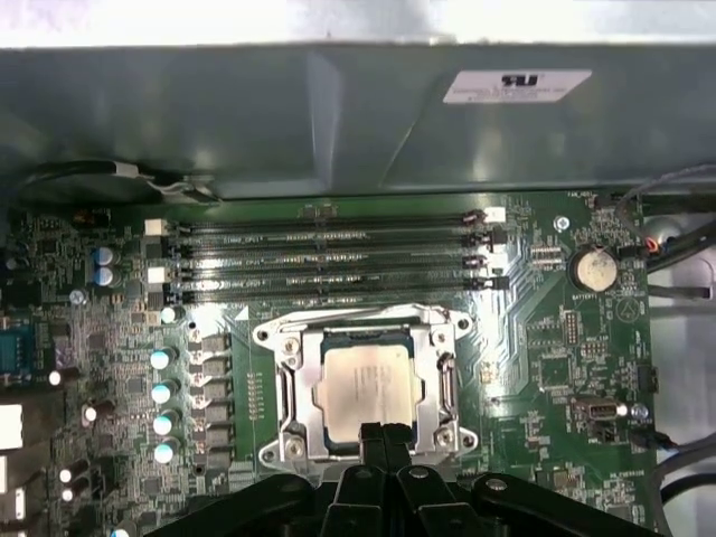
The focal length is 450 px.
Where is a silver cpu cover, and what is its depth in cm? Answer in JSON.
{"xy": [388, 371], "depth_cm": 20.1}
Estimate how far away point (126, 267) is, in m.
0.201
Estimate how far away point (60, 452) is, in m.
0.197
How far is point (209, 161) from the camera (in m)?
0.159
